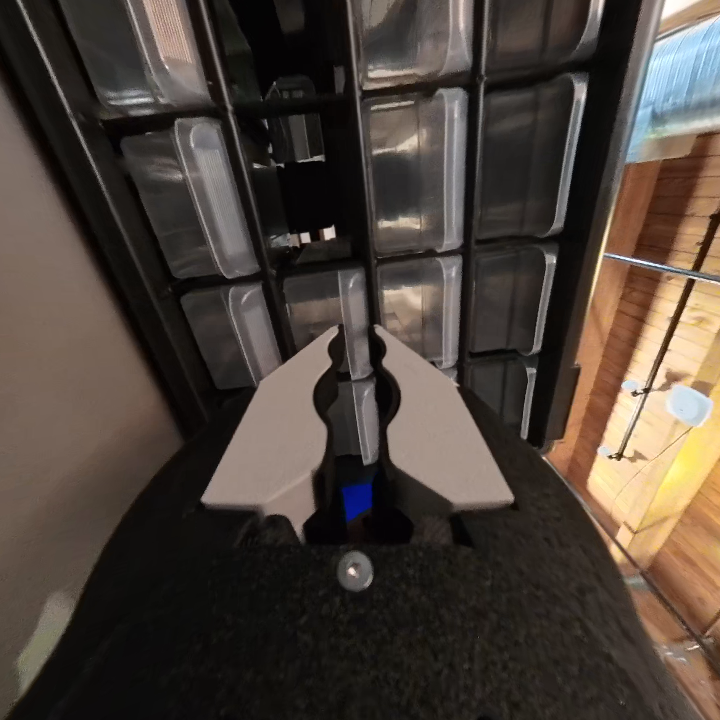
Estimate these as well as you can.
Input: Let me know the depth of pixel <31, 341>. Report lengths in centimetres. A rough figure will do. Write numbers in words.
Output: nine centimetres
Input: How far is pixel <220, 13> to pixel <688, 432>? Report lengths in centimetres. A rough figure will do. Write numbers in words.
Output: three hundred thirty centimetres
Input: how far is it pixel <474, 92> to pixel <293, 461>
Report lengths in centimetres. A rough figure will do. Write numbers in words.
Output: fourteen centimetres
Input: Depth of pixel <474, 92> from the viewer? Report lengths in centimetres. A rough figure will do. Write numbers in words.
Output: eleven centimetres
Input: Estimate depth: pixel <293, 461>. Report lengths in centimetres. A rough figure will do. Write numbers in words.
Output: seven centimetres
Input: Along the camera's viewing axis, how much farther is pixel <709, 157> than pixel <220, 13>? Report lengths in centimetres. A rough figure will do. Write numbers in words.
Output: two hundred five centimetres
